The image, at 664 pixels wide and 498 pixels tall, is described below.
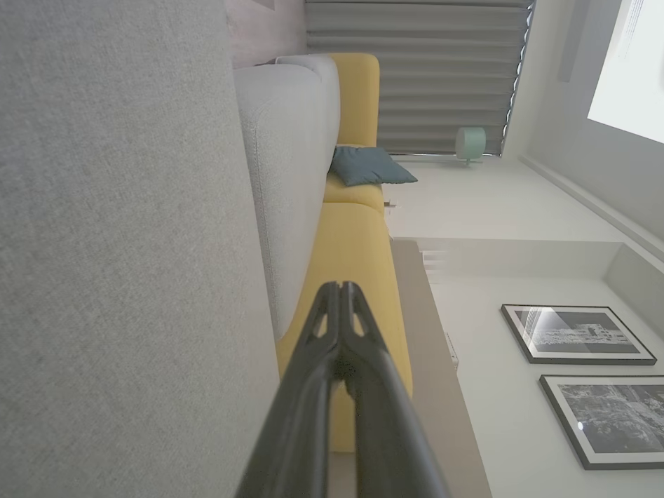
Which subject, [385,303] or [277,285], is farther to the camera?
[385,303]

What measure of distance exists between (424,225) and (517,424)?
1.28 meters

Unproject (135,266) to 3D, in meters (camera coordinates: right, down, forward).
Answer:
(-0.112, 0.010, 0.195)

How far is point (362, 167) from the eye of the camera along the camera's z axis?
197.5 centimetres

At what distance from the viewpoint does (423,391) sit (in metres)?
1.15

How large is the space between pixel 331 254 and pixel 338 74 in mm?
1907

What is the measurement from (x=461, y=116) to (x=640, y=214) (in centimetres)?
195.4

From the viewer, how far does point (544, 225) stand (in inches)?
88.38

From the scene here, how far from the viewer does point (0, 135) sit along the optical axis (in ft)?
0.40

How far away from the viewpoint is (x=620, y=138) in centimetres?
239.1

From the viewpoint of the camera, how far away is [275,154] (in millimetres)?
650

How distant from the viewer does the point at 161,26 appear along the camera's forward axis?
225 mm

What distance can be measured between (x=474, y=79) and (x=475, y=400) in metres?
3.18

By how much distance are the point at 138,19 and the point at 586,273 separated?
2.67 m

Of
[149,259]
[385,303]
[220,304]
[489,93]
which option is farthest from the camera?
[489,93]

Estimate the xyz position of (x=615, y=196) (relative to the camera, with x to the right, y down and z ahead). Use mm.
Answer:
(2061, -388, 2420)

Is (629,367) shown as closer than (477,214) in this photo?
Yes

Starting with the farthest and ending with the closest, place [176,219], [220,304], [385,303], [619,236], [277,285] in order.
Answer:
[619,236]
[385,303]
[277,285]
[220,304]
[176,219]

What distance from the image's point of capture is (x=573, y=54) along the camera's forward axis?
2955 mm

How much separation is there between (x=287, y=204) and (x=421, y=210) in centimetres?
191.9

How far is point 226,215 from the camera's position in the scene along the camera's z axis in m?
0.33

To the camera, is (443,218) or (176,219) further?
(443,218)

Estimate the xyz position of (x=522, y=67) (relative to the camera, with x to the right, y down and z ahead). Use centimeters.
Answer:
(185.6, -176.9, 331.7)
